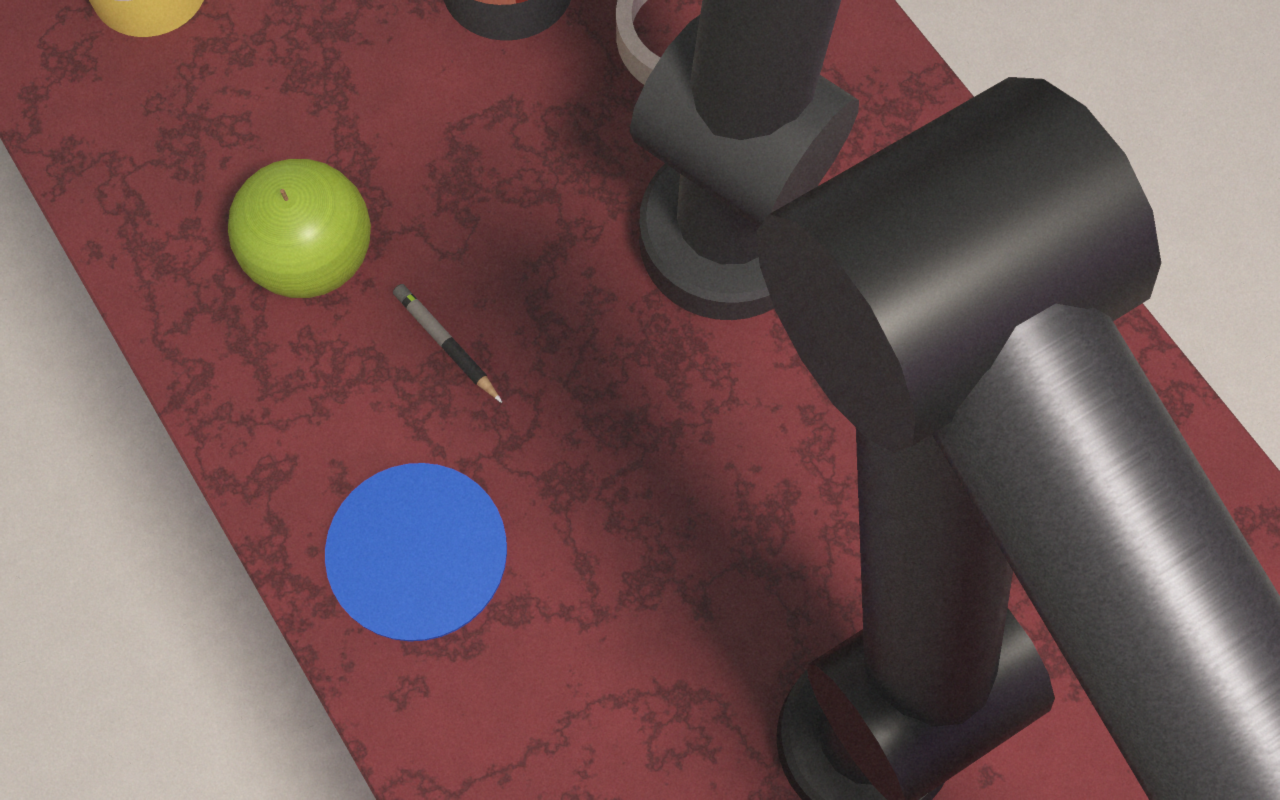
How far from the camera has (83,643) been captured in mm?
1472

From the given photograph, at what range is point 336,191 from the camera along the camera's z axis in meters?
0.852

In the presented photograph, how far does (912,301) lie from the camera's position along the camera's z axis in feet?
1.157

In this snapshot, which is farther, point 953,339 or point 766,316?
point 766,316

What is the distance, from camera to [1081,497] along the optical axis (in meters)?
0.362

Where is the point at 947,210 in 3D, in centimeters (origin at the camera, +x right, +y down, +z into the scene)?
(7.4, -4.6, 35.9)

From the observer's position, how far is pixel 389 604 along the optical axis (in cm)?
83.7

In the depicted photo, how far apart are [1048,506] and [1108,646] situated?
0.038 m

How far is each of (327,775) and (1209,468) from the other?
90.6 cm

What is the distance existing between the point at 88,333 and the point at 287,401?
0.800 meters

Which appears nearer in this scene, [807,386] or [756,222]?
[756,222]

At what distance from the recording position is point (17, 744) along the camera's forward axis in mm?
1439

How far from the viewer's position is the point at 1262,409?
5.138ft

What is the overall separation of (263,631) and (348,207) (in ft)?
2.428

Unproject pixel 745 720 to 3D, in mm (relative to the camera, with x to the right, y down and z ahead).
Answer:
(58, 177, 821)

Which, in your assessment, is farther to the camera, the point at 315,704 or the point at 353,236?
the point at 315,704

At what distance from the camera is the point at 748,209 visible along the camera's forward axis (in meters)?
0.761

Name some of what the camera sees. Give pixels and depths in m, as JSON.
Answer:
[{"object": "pen", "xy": [444, 339], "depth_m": 0.885}]
